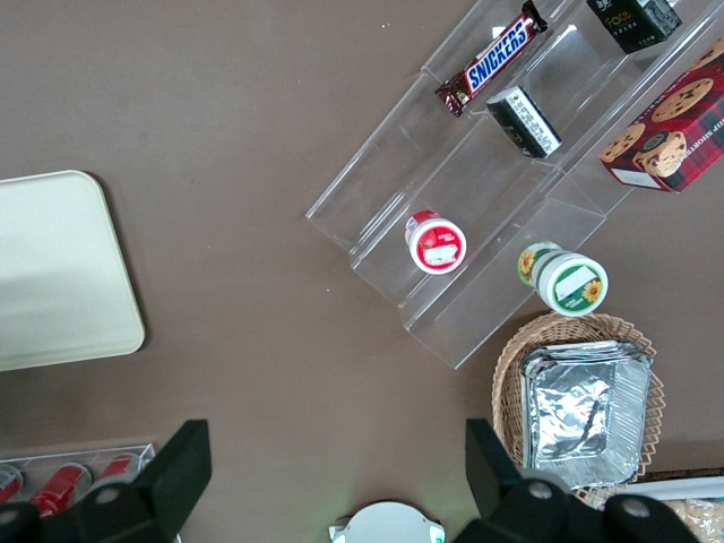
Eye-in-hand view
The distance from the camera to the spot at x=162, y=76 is 0.541 meters.
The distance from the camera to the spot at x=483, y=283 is 0.569 meters.
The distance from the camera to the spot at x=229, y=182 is 0.579 meters.
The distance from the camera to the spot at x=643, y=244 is 0.619 meters.
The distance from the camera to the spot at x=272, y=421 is 0.681 meters.
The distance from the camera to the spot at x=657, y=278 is 0.634 meters.
